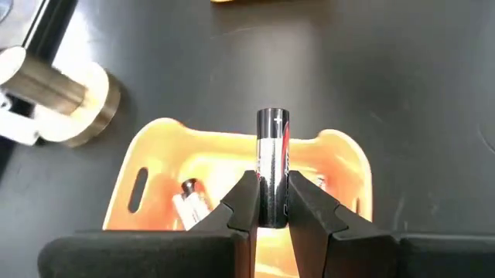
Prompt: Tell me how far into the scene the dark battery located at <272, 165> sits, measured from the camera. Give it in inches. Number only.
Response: 4.0

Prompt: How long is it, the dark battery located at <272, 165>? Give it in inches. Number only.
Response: 1.9

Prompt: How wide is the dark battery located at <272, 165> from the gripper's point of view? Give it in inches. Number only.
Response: 0.5

